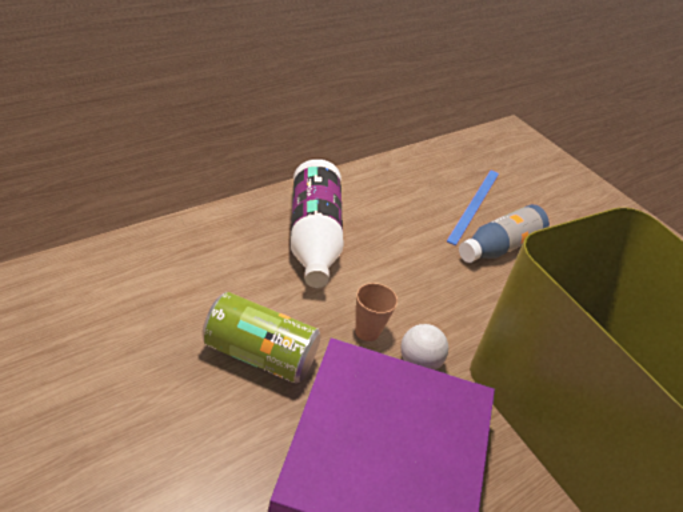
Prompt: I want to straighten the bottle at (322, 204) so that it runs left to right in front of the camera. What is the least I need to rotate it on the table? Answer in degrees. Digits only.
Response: 89

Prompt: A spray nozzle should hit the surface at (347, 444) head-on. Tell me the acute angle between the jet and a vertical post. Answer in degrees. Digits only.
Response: 0

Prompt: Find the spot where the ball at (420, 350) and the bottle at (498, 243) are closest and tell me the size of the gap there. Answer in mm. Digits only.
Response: 172

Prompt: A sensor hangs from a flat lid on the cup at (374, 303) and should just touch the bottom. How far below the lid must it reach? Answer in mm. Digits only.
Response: 56

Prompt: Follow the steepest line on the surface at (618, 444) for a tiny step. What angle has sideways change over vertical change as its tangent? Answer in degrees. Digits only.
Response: 0

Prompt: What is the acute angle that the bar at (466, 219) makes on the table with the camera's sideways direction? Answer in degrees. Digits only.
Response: 64

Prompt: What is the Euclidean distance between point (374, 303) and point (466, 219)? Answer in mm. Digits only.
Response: 283

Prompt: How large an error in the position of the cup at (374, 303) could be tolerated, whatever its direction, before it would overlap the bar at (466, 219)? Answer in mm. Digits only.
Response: 213

